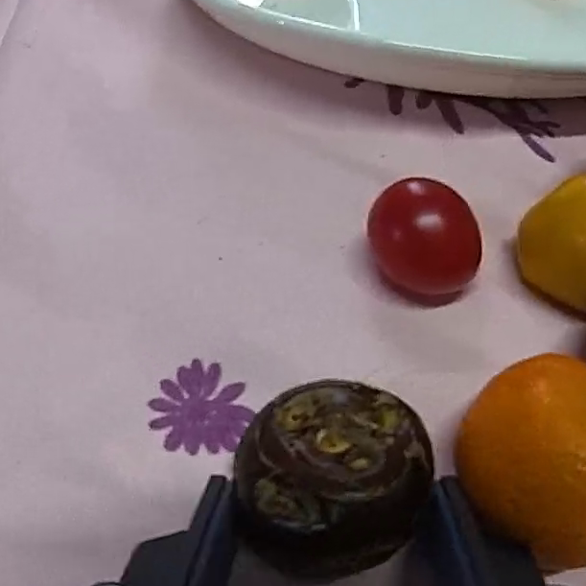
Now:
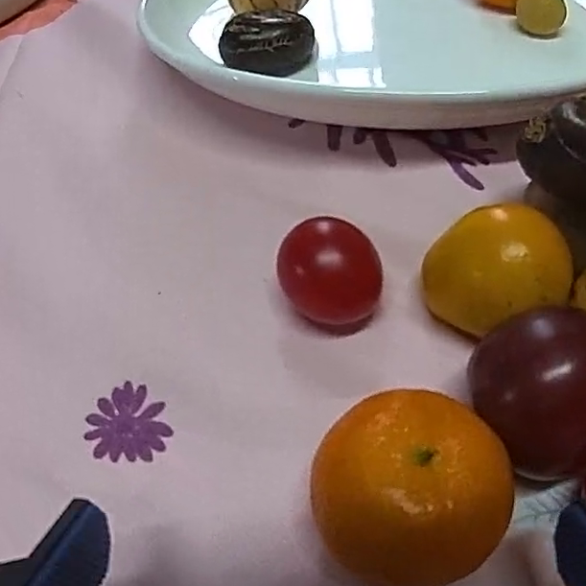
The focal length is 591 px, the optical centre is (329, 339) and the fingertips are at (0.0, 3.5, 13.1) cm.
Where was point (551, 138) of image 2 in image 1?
out of view
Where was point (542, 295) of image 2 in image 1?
out of view
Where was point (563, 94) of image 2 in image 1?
out of view
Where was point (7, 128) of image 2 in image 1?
[14, 80]
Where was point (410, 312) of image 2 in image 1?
[501, 283]
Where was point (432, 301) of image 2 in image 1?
[529, 271]
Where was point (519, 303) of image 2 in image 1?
out of view
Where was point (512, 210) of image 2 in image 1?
out of view
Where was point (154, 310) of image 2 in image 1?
[217, 278]
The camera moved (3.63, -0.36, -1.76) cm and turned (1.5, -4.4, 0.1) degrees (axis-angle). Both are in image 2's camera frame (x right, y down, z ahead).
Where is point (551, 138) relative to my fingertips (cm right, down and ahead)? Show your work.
Match in image 1: out of view, so can't triangulate
Estimated depth ≈ 14.5 cm
Right of the camera ≈ 6.0 cm
Down from the camera ≈ -5.4 cm
From the fingertips = (right, down, depth) - fingertips = (6.0, -5.4, 14.5) - (0.0, 3.5, 13.1) = (6.0, -8.9, 1.4) cm
If I closed now, would that point be between the fingertips? no
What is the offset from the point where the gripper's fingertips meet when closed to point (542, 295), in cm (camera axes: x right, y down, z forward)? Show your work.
Match in image 1: out of view, so can't triangulate
Estimated depth ≈ 14.6 cm
Right of the camera ≈ 5.5 cm
Down from the camera ≈ -1.1 cm
From the fingertips = (right, down, depth) - fingertips = (5.5, -1.1, 14.6) - (0.0, 3.5, 13.1) = (5.5, -4.6, 1.5) cm
If I closed now, would that point be between the fingertips? no
